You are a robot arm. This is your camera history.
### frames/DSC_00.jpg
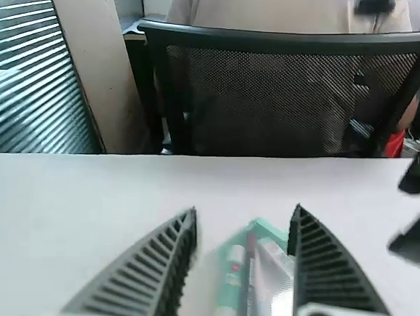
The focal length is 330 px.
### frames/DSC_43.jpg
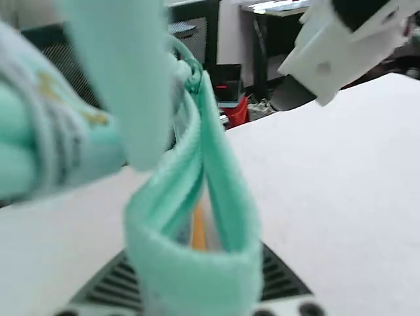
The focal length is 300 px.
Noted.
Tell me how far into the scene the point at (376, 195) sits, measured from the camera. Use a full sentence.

The point at (376, 195) has a depth from the camera of 35.6 cm.

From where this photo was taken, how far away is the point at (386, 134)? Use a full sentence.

The point at (386, 134) is at a depth of 44.9 cm.

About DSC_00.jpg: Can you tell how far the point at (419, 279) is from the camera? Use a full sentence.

Looking through the camera, the point at (419, 279) is about 30.8 cm away.

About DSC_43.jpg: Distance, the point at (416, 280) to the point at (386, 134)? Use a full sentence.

The point at (386, 134) lies at a distance from the point at (416, 280) of about 24.3 cm.

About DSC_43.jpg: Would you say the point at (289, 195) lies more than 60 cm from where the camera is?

no

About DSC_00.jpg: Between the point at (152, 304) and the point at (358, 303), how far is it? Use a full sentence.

distance from the point at (358, 303) to the point at (152, 304) is roughly 5.0 cm

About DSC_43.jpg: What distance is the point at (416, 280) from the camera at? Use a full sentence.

In camera coordinates, the point at (416, 280) has a depth of 27.2 cm.

